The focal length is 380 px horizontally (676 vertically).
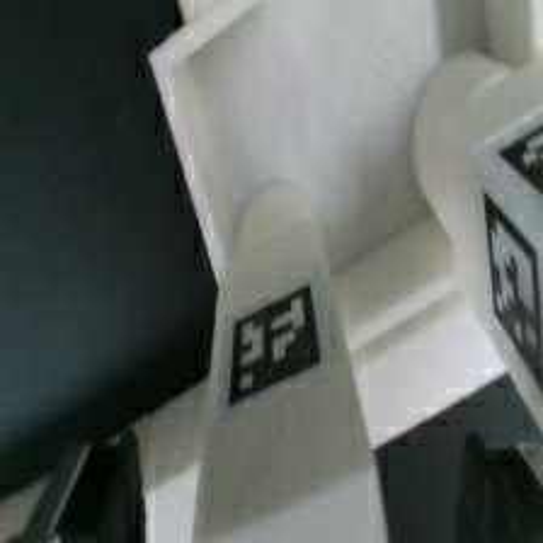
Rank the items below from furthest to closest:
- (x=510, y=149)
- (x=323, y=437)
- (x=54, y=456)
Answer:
(x=54, y=456)
(x=510, y=149)
(x=323, y=437)

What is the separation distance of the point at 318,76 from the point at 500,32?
5.9 cm

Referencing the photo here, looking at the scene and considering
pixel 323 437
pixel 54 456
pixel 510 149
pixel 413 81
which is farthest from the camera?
pixel 54 456

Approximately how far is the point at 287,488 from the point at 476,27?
117 mm

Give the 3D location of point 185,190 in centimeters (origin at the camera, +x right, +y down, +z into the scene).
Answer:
(-3.3, -1.6, 14.1)

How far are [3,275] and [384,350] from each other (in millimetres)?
142

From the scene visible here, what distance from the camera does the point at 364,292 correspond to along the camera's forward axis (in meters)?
0.14

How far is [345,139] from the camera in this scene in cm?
14.0

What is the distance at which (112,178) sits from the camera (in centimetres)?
13.9

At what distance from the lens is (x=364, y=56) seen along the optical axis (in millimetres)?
133

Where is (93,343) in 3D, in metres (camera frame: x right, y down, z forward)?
(-0.073, 0.017, 0.154)

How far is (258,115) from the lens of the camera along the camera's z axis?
136mm

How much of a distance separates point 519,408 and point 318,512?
15.0 cm

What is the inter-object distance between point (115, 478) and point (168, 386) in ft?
0.28

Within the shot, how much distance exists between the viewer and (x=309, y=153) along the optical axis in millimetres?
140

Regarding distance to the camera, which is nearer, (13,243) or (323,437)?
(323,437)

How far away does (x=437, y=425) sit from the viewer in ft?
0.56

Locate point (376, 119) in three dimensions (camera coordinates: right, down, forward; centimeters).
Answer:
(3.7, -3.0, 13.8)

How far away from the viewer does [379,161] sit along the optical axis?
142 mm

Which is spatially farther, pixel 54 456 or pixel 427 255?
pixel 54 456

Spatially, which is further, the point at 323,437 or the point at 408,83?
the point at 408,83

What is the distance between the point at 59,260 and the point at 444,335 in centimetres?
14.0

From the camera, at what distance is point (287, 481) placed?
0.212ft
